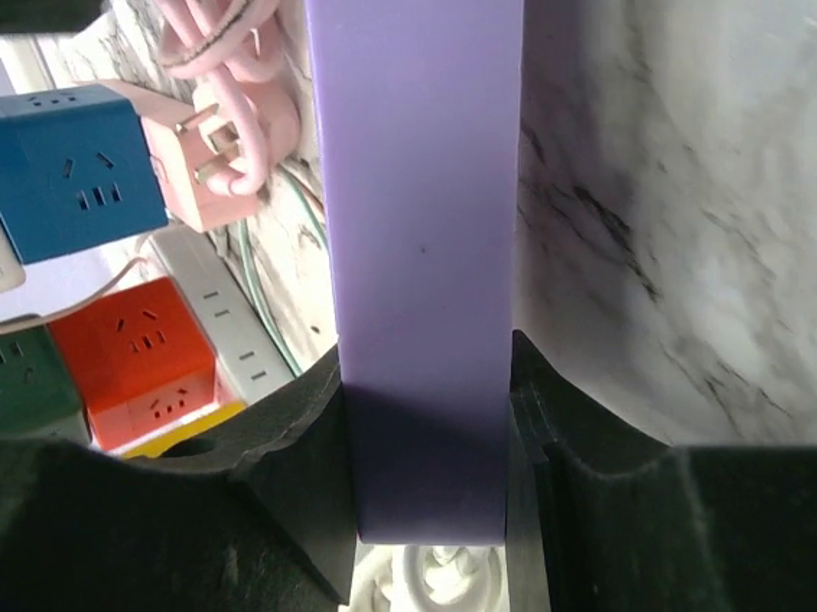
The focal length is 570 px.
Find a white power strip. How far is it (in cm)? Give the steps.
Position in the image: (251, 365)
Endpoints: (199, 321), (243, 295)
Size in pixels = √((243 − 199)² + (321 − 295)²) = 51 px
Actual size ≈ 2.6 cm
Distance from the camera = focal length × actual size ÷ size in pixels = 570 × 2.6 ÷ 51 = 29.1 cm
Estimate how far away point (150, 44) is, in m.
0.29
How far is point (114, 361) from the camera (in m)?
0.27
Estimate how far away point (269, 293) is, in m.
0.29
